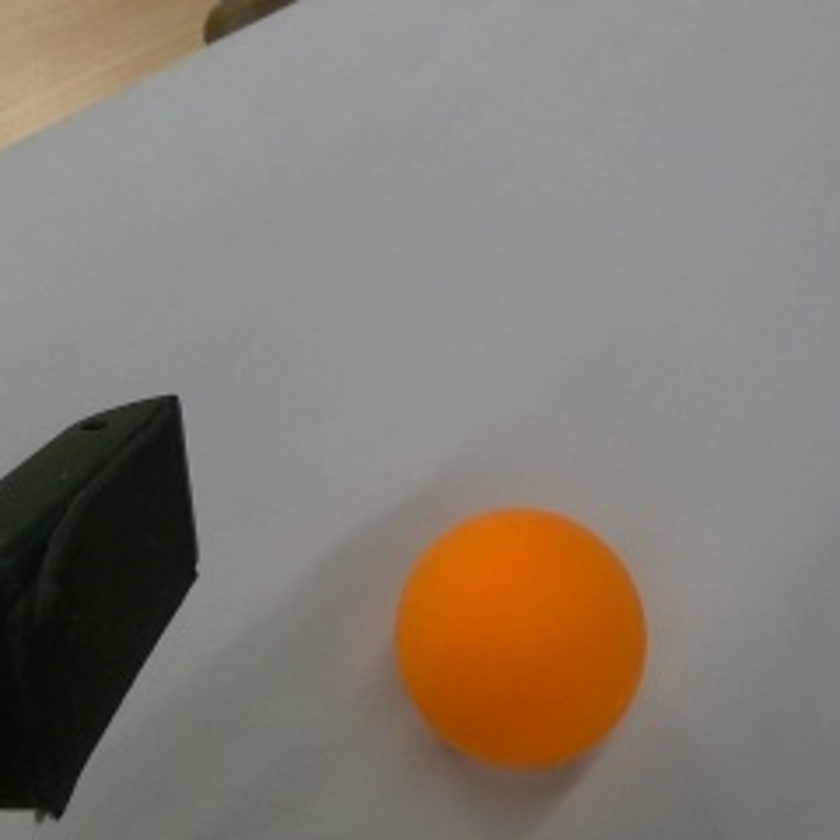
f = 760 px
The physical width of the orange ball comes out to 4 cm.
